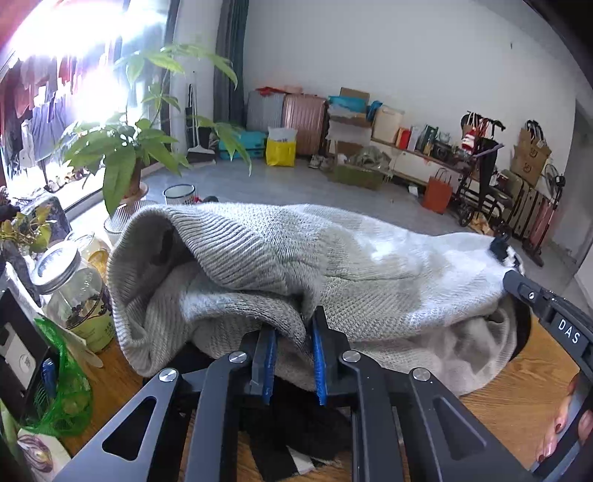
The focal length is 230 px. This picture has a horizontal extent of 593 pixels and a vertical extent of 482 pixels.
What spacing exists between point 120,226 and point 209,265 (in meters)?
0.250

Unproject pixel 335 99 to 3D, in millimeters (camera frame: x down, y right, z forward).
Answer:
(-1482, 415, 1824)

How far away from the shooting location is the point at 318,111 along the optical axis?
6.945 ft

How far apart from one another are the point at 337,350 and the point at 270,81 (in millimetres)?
3214

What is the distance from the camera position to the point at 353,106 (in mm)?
1813

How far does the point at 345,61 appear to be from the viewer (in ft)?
6.096

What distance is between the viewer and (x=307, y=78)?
214.6 cm

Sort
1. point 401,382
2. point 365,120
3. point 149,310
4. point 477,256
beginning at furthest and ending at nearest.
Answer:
1. point 365,120
2. point 477,256
3. point 149,310
4. point 401,382

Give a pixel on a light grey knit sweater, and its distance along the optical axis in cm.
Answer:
(334,259), 14.2 cm

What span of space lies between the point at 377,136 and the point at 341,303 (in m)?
2.318

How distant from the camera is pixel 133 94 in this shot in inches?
56.42

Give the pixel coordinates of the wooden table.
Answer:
(519, 375)

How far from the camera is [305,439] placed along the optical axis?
133mm

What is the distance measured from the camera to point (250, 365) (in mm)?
78

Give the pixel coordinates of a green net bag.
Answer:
(63, 400)

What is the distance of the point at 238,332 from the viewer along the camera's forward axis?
0.117m

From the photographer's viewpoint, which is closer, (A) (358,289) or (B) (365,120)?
(A) (358,289)

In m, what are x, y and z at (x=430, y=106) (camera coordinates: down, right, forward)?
(-1.573, 1.492, 1.738)

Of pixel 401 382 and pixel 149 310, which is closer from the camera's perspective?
pixel 401 382

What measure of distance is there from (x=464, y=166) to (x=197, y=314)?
2135 millimetres

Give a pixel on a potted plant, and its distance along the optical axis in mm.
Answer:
(121, 147), 183 mm
